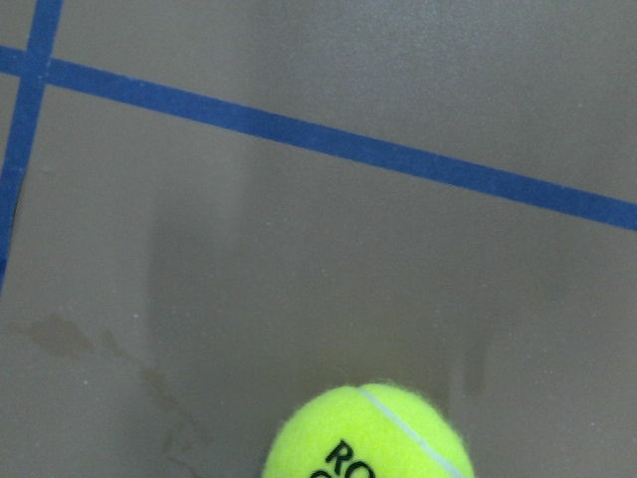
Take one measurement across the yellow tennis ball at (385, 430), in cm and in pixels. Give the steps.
Physical span ≈ 5.6 cm
Opposite edges: (281, 430), (453, 430)
Apparent span = 453 - 281 = 172 px
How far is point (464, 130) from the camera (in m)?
0.176
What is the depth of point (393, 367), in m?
0.184
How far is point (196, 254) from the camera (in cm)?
18.2
